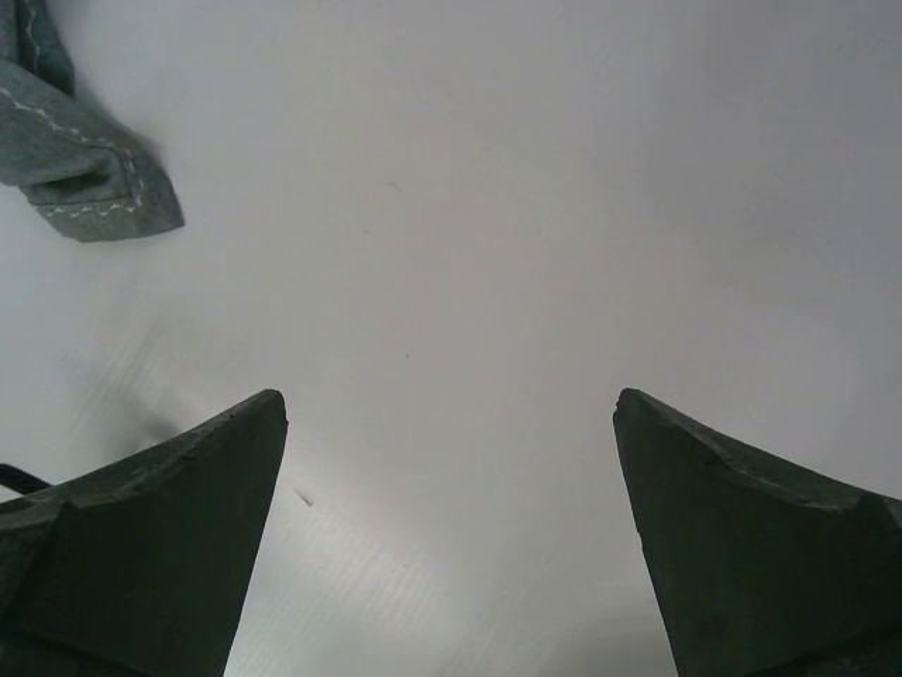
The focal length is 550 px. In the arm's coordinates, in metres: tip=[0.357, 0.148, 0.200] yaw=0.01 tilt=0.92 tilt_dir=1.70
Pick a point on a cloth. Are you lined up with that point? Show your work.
Cloth: at (85, 169)
Where the gripper would land if lowered straight down: (498, 370)
Error right in the picture ≈ -0.264 m
Error up in the picture ≈ 0.130 m
Picture right, in the arm's axes = (cos(yaw), sin(yaw)) = (cos(0.01), sin(0.01)) = (1.000, 0.010)
Picture up, in the arm's axes = (-sin(yaw), cos(yaw)) = (-0.010, 1.000)
Move = error right × picture right + error up × picture up = -0.264 × (1.000, 0.010) + 0.130 × (-0.010, 1.000) = (-0.265, 0.127) m
Target = tip + move = (0.357, 0.148) + (-0.265, 0.127) = (0.092, 0.275) m
Length of the move = √((-0.265)² + 0.127²) = 0.294 m
Lined up (within 0.02 m)? 0.294 ≥ 0.02, so no
